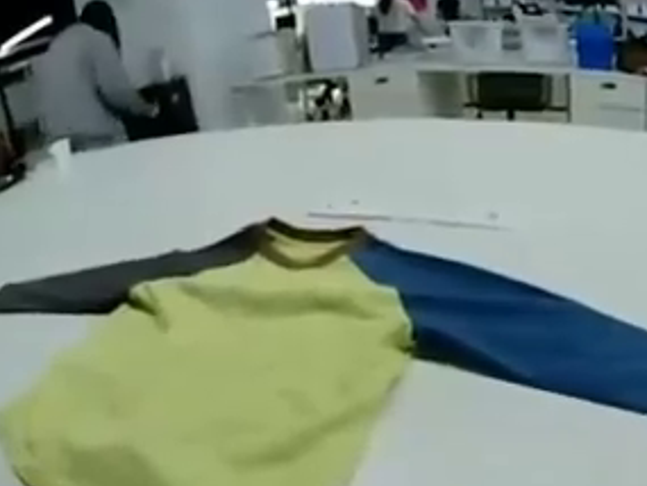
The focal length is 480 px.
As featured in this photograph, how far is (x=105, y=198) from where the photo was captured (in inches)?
39.15

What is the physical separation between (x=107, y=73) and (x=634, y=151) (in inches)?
79.97

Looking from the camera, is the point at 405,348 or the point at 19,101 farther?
the point at 19,101

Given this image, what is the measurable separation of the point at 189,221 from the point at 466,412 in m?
0.559

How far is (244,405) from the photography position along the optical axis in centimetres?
34.8

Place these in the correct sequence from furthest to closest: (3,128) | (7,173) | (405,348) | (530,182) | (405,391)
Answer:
(3,128)
(7,173)
(530,182)
(405,348)
(405,391)

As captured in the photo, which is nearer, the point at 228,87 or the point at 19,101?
the point at 228,87

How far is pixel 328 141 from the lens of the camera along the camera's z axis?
1.068 metres

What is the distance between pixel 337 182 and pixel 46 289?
488 mm

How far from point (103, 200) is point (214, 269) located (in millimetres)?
561

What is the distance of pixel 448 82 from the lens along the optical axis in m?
2.842

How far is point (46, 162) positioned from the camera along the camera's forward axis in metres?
1.800

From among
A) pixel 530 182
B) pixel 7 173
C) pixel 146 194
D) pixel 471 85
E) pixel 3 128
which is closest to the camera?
pixel 530 182

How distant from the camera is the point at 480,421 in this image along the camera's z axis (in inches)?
11.90

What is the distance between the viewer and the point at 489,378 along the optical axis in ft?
1.110

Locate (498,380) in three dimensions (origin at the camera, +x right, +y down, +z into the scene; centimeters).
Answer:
(13.2, 10.1, 33.5)

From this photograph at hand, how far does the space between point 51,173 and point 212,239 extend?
1.198m

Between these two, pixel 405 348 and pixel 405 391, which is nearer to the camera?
pixel 405 391

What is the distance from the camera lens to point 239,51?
3.257 meters

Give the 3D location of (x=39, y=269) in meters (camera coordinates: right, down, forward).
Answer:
(-0.470, 0.030, 0.700)

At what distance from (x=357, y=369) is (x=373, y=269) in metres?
0.158

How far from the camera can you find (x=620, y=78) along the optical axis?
6.209 feet

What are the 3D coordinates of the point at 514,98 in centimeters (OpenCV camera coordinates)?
(130.0, -102.9, 305.1)
